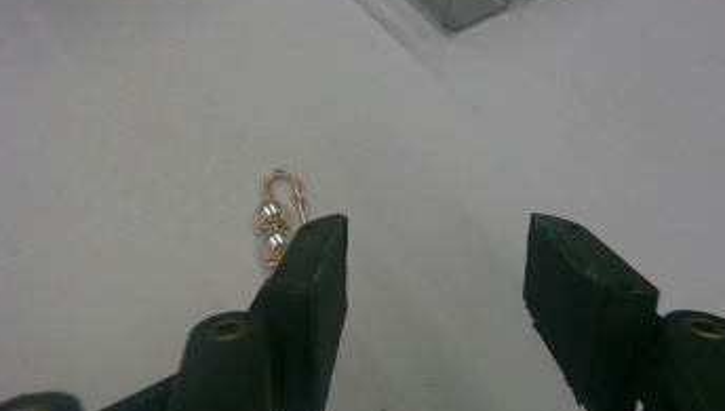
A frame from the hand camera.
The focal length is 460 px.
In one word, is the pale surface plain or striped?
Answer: Plain
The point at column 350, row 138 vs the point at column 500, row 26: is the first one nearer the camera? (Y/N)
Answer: Y
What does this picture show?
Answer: A small gold-coloured pin with pearl-like beads lies on a pale surface near the dark jaws of a gripper, with part of a clear object at the top edge.
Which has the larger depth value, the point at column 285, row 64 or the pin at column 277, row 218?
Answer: The point at column 285, row 64, it's more distant.
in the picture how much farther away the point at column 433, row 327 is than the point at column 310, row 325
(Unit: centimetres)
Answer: Roughly 9.1 cm farther from the camera.
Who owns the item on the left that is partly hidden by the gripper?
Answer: The photo can't tell who owns it.
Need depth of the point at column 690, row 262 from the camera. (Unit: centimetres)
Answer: Roughly 18.0 cm from the viewpoint.
